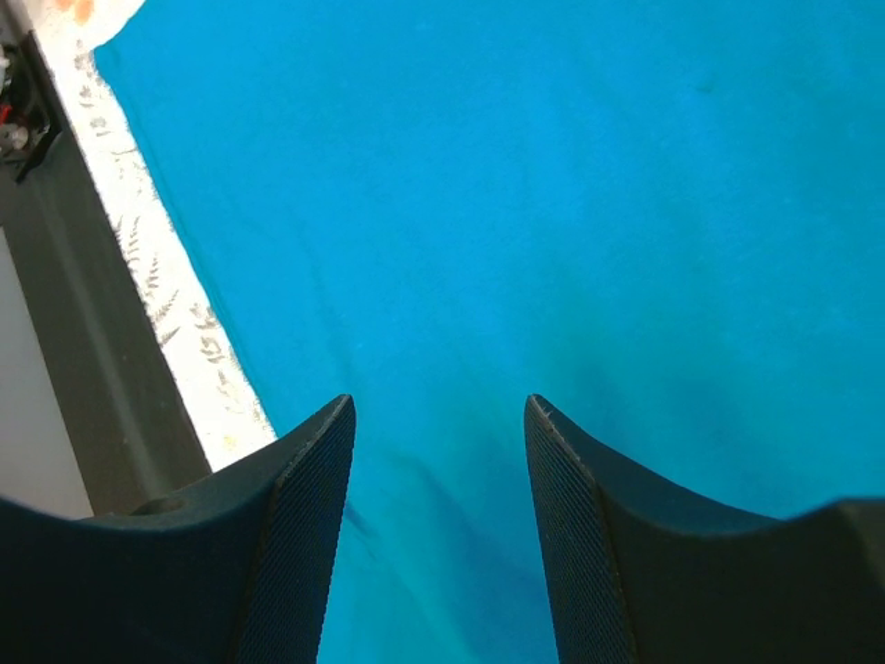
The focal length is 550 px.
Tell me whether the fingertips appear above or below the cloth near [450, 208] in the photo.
below

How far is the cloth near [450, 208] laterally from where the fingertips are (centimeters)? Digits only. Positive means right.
0.4

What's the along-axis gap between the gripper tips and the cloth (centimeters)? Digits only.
13.2

